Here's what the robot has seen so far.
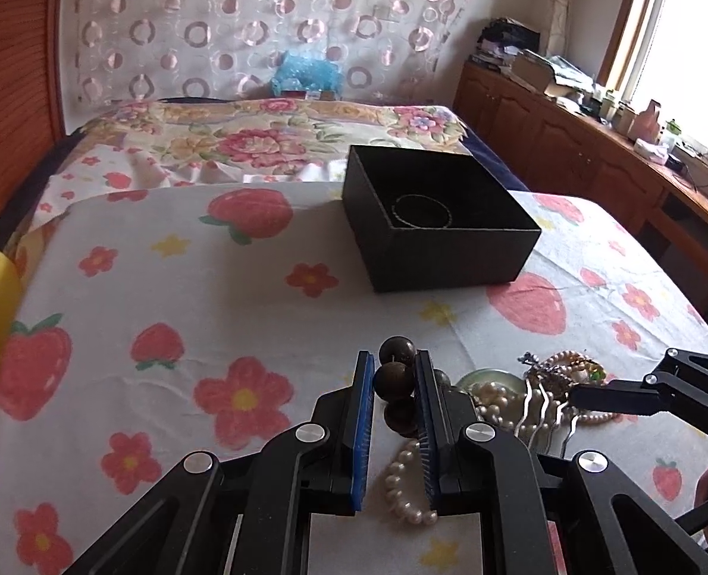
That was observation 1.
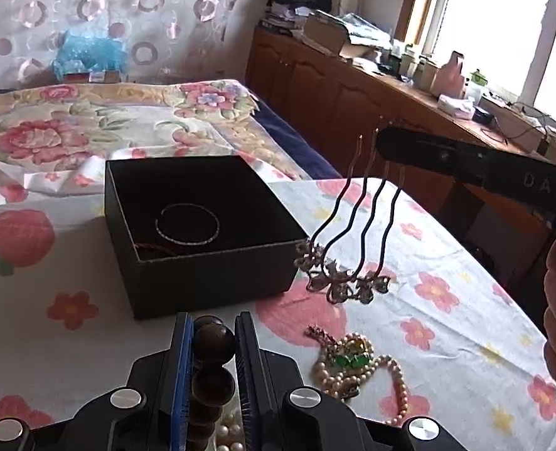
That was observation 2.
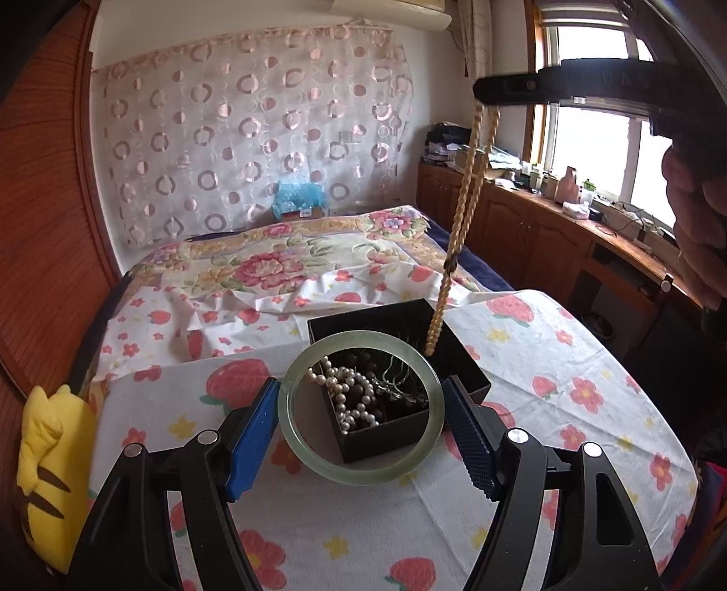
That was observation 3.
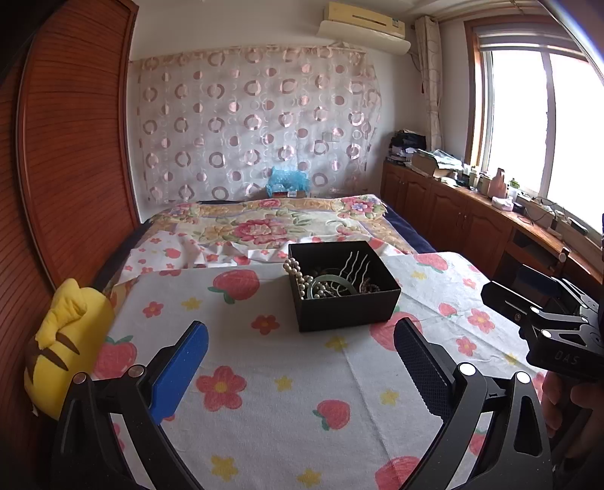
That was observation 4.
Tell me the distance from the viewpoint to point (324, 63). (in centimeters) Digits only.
153.7
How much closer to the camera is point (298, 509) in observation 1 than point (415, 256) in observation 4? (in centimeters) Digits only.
38.2
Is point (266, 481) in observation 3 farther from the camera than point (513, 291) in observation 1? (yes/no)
no
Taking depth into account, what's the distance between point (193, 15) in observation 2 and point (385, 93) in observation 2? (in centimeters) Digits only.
114.9
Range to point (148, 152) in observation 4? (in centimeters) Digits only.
162.8
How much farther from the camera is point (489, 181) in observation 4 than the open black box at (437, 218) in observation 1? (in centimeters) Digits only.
88.1
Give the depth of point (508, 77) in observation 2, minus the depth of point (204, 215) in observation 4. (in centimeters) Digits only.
27.2
